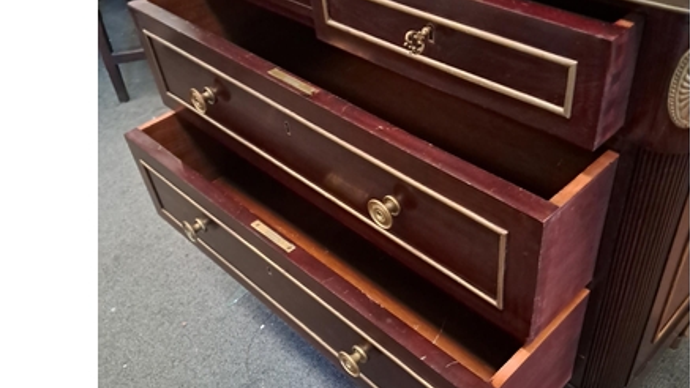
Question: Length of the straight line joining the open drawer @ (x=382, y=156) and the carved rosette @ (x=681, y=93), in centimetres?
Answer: 40.4 cm

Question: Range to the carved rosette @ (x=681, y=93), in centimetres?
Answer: 120.0 cm

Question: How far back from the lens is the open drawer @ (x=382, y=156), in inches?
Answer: 53.3 in

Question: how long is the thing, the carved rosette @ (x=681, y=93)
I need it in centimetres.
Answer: 9.6 cm

